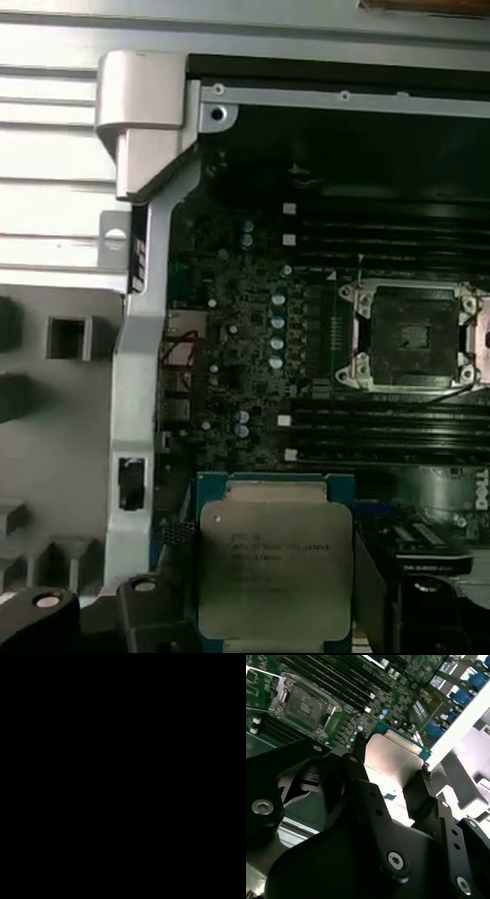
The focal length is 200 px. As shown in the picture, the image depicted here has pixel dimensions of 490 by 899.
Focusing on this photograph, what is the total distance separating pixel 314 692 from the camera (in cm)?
31.7

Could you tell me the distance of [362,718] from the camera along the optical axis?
33.5cm

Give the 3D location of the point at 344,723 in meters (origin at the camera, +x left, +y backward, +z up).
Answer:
(0.038, -0.338, 0.090)

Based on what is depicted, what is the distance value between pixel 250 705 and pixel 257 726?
3.5 cm

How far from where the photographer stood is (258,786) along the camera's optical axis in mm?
71

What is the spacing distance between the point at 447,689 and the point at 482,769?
17.5cm

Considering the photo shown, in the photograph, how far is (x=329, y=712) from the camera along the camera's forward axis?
332 mm

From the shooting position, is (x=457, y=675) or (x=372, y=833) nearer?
(x=372, y=833)

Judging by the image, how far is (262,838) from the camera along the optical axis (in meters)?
0.062

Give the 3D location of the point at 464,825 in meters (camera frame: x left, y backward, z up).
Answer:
(-0.052, -0.106, -0.026)

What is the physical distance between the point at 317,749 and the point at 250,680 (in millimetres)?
295

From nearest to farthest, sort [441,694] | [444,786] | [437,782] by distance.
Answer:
[441,694] → [444,786] → [437,782]

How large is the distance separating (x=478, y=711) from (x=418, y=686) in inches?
6.03

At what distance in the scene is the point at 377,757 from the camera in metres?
0.141

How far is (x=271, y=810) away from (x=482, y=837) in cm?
9.8

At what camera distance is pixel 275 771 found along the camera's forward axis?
0.081m

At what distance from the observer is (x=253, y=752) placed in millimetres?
328

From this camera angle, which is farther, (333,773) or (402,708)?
(402,708)

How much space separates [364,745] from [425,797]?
0.052 m

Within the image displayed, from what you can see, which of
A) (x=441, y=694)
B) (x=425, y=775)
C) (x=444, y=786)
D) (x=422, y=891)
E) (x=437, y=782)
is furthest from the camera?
(x=437, y=782)

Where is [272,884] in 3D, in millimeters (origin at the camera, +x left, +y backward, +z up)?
(24, -52, -27)

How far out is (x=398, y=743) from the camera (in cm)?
13.7
